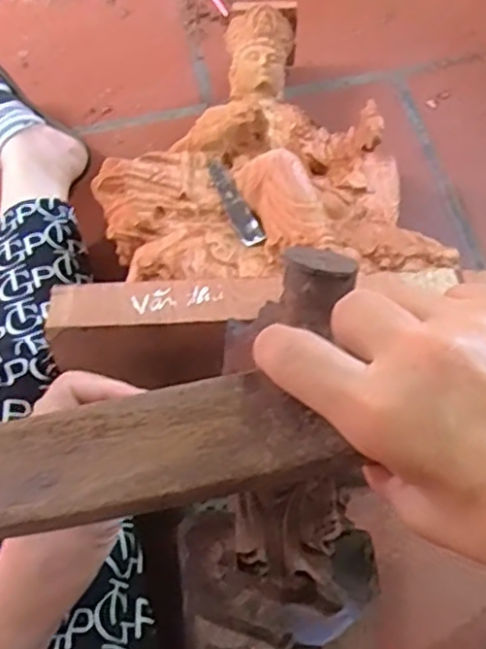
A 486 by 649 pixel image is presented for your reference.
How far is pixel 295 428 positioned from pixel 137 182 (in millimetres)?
454

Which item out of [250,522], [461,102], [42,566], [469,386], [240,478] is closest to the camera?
[469,386]

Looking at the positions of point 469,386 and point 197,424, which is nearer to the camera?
point 469,386

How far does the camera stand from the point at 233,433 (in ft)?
0.784

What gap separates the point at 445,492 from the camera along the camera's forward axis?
7.93 inches

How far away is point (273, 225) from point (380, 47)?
1.602 ft

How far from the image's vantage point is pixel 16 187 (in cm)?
74.6

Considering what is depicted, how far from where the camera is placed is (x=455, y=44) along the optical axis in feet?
2.999

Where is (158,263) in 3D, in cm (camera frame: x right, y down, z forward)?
(-7.7, -5.5, 59.0)

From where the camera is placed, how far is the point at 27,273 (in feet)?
2.155

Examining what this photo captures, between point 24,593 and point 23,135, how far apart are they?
0.586 meters

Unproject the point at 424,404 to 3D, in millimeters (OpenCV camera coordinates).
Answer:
(53, 23, 195)

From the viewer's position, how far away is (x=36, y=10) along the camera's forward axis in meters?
0.969

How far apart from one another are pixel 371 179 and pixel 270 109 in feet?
0.490

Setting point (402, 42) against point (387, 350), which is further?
point (402, 42)

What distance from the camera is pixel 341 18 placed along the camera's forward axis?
0.942m

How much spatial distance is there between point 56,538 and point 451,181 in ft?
2.198

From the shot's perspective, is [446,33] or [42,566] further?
[446,33]

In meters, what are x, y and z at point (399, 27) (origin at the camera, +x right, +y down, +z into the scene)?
(0.231, -0.437, 0.934)

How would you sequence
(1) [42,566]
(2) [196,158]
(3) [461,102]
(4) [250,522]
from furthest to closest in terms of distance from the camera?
1. (3) [461,102]
2. (2) [196,158]
3. (4) [250,522]
4. (1) [42,566]

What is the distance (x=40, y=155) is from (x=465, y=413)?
26.79 inches

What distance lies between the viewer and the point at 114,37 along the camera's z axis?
3.082 ft

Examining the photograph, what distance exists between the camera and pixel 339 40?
0.926 meters
